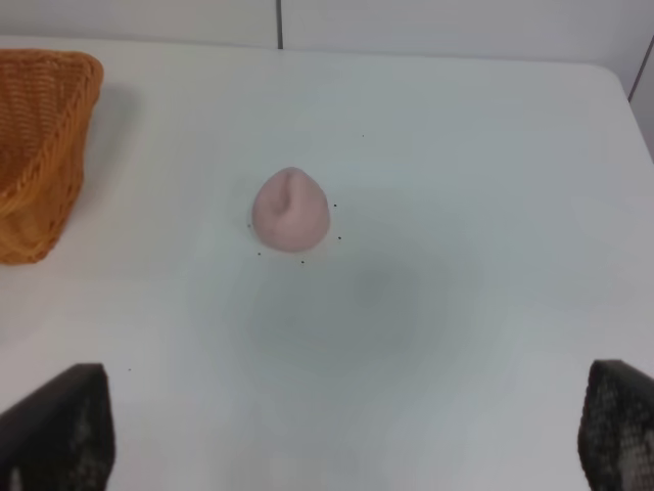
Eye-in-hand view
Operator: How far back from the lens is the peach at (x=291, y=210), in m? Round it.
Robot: 0.46 m
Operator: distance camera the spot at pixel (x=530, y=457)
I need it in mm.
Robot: 362 mm
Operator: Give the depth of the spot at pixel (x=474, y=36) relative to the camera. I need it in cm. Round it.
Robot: 67 cm
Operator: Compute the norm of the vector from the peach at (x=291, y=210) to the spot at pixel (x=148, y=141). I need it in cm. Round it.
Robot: 20 cm
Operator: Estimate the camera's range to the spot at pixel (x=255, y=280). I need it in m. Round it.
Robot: 0.46 m
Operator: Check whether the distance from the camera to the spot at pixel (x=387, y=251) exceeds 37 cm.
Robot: yes
